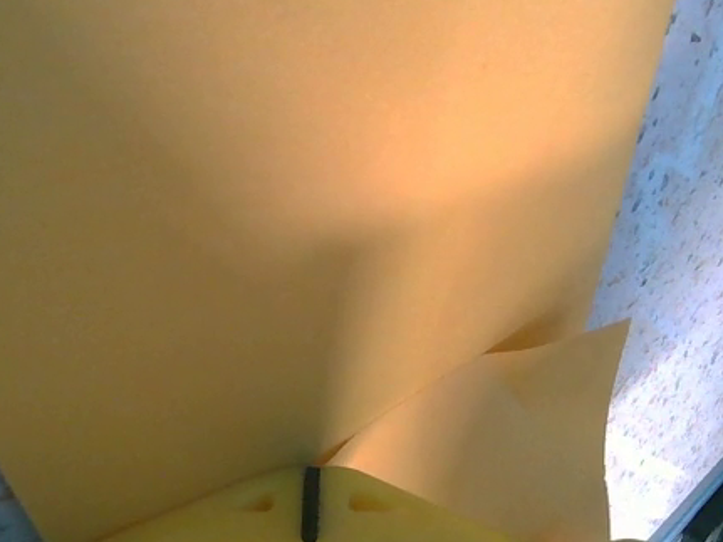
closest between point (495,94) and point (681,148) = point (495,94)
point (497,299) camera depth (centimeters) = 10.6
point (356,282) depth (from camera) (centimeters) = 8.1
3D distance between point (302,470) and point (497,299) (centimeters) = 4.2
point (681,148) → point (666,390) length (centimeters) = 9.6
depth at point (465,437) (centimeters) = 11.4
